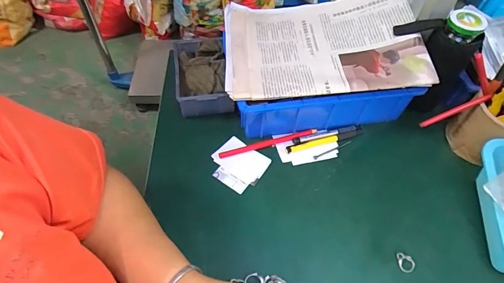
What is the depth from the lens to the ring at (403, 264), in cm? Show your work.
Edges: (405, 254), (405, 273)
Real size across the view: about 2.4 cm
Apparent size = 273 - 254 = 19 px
Focal length: about 310 px
Distance from the camera = focal length * real size / apparent size = 310 * 2.4 / 19 = 39.2 cm
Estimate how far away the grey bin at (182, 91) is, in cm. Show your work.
Edges: (199, 39), (199, 116)
Real size across the view: about 13.4 cm
Apparent size = 116 - 39 = 77 px
Distance from the camera = focal length * real size / apparent size = 310 * 13.4 / 77 = 53.9 cm
